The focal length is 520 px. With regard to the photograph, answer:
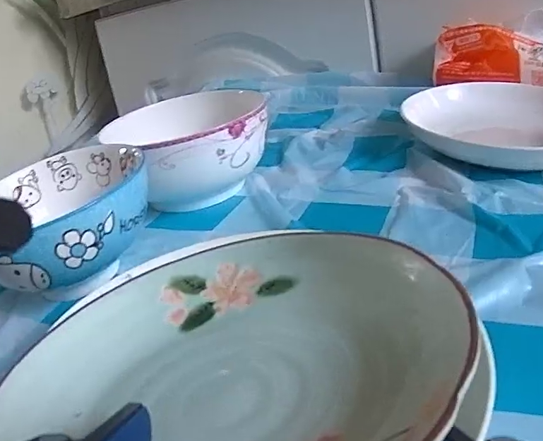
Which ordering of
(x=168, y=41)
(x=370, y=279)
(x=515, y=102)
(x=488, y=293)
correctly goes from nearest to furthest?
1. (x=370, y=279)
2. (x=488, y=293)
3. (x=515, y=102)
4. (x=168, y=41)

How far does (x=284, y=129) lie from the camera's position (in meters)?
0.46

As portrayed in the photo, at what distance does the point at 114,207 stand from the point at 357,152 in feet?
0.67

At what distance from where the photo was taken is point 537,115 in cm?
39.4

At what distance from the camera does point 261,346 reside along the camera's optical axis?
0.18 metres

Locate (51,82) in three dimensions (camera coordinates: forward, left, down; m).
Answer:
(0.699, 0.314, -0.205)

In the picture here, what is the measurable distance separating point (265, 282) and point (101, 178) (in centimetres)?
16.7

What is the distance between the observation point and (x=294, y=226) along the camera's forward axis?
0.997 feet

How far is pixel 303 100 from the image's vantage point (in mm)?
515

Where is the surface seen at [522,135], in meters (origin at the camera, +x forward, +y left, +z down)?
(0.379, -0.195, -0.071)

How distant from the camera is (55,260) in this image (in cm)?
22.8

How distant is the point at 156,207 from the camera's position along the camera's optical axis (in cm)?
34.1

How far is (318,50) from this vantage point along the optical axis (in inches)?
22.36

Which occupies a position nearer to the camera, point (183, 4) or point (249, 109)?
point (249, 109)

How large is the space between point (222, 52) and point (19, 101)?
0.29 meters

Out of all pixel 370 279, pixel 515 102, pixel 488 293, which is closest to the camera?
pixel 370 279

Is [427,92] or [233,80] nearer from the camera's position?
[427,92]

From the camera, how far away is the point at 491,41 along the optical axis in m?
0.43

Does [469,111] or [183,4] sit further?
[183,4]

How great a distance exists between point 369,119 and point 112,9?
408 millimetres

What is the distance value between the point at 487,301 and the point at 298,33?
433 millimetres

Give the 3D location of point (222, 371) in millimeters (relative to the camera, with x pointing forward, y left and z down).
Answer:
(176, 17, 52)

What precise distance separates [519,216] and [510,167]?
2.09 inches
